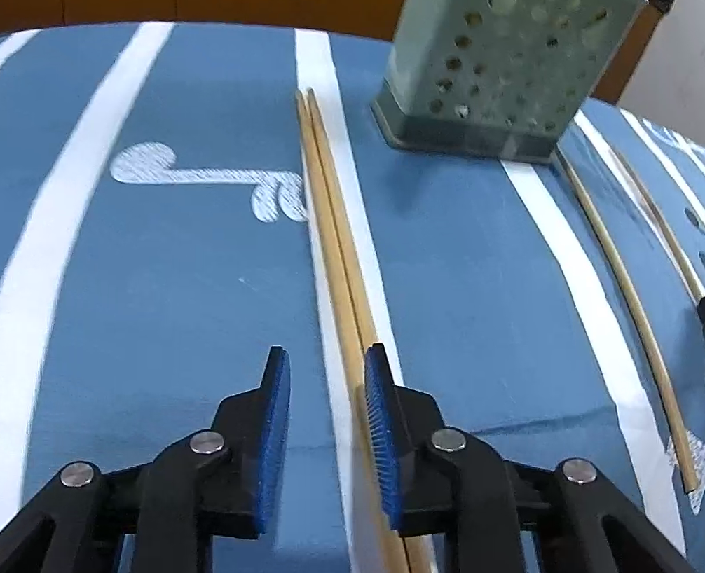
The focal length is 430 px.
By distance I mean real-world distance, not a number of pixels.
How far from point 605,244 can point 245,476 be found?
25.0 centimetres

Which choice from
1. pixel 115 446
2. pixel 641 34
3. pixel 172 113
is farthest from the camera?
pixel 641 34

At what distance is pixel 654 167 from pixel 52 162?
50.4cm

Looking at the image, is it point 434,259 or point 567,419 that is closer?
point 567,419

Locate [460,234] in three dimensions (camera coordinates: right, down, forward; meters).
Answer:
(0.055, -0.026, 0.214)

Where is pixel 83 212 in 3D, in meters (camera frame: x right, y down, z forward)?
(-0.121, -0.031, 0.166)

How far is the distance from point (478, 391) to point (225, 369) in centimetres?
9.6

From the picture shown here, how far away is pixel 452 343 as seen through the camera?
0.569 ft

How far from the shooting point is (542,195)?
0.257 m

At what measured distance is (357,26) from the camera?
48.73 inches

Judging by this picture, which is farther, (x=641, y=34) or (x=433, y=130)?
(x=641, y=34)

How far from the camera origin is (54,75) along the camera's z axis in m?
0.221

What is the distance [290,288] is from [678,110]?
1.997 m

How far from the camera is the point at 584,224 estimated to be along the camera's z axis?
0.251m

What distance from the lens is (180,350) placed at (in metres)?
0.143

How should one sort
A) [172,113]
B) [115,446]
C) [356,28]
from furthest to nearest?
[356,28], [172,113], [115,446]

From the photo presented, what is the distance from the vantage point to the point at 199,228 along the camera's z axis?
0.177 meters

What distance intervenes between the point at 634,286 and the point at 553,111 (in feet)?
0.402

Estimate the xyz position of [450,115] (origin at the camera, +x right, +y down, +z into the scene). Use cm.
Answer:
(5.8, -9.8, 23.3)

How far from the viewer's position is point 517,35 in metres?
0.191

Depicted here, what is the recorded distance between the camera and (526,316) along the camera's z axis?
0.627 feet

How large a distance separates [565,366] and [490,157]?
0.489 feet
